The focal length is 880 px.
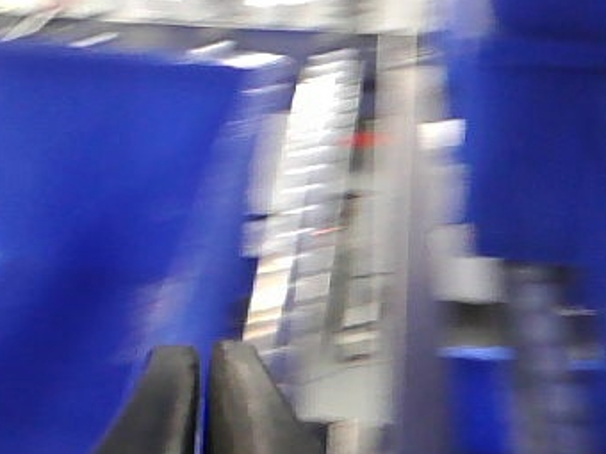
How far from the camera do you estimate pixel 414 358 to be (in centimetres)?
54.9

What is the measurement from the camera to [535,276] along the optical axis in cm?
67.8

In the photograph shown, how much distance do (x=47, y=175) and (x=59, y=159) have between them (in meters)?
0.016

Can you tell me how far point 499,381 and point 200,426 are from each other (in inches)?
20.20

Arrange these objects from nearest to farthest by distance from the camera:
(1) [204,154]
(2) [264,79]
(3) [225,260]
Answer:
(3) [225,260], (2) [264,79], (1) [204,154]

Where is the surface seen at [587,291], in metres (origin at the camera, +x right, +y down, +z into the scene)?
(0.186, 0.042, 0.614)

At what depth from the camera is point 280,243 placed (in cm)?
66.7

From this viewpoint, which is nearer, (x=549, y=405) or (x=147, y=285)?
(x=549, y=405)

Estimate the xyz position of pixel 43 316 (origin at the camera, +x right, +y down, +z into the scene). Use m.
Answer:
(-0.175, 0.061, 0.587)

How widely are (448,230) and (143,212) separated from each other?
23.7cm

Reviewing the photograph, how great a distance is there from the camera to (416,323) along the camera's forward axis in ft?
1.901

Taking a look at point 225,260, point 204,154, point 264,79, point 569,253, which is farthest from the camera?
point 569,253

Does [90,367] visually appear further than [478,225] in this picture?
No

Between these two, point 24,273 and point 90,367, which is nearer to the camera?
point 90,367

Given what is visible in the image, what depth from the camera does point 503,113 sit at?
1.992 feet

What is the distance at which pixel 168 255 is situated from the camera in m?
0.625

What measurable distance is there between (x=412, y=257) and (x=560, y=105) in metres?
0.143

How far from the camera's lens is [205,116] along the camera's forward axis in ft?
1.870

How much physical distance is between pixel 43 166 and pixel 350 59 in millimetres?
524

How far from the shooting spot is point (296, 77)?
3.417ft

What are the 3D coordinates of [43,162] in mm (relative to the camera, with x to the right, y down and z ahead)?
(-179, -44, 595)

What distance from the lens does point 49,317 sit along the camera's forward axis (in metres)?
0.586

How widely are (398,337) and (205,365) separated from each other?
1.485 ft
